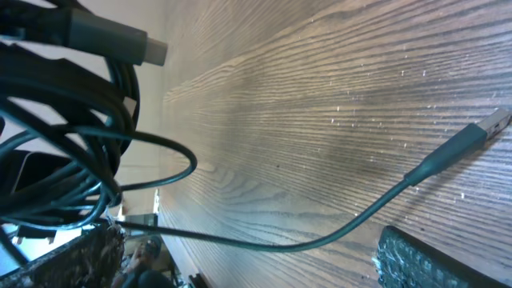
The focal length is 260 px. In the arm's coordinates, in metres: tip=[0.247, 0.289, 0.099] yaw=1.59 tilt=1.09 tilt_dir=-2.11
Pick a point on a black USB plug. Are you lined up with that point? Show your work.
Black USB plug: at (468, 140)
Where the gripper would land if lowered vertically: (413, 209)
Error right in the image ≈ 0.032 m
Error up in the image ≈ 0.038 m
Image right, in the arm's axes = (cos(yaw), sin(yaw)) = (cos(1.59), sin(1.59)) = (-0.019, 1.000)
Image up, in the arm's axes = (-sin(yaw), cos(yaw)) = (-1.000, -0.019)
Move = error right × image right + error up × image up = 0.032 × (-0.019, 1.000) + 0.038 × (-1.000, -0.019) = (-0.039, 0.031) m
Goal = tip + move = (0.247, 0.289) + (-0.039, 0.031) = (0.208, 0.320) m
Length of the move = √((-0.039)² + 0.031²) = 0.050 m
Lined up (within 0.02 m)? 0.050 ≥ 0.02, so no
